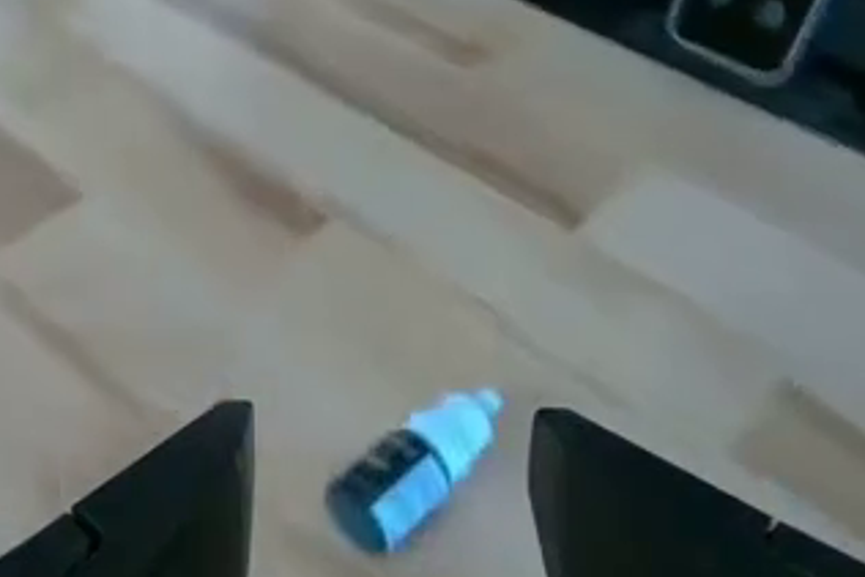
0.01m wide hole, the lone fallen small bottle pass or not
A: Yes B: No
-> B
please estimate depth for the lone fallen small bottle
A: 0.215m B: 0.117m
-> A
